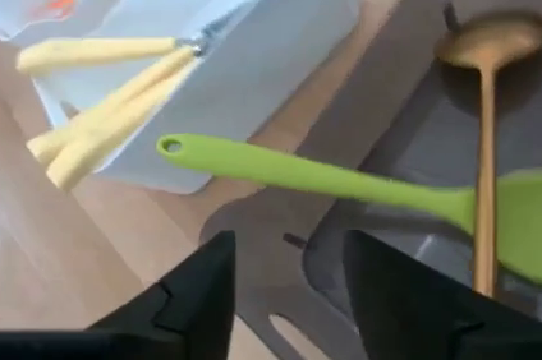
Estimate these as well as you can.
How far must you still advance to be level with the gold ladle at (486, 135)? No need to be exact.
8 centimetres.
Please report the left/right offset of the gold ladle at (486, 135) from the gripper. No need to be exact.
Right by 9 centimetres.
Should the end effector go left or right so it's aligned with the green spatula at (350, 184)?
Right.
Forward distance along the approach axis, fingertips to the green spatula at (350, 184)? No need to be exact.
7 centimetres.
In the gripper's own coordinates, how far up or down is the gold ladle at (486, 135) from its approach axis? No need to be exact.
Up by 1 centimetre.
